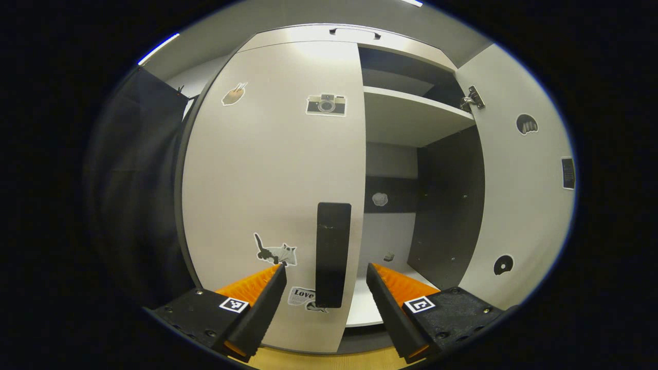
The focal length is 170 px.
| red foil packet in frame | no |
| the handle depth from viewpoint | 15 centimetres |
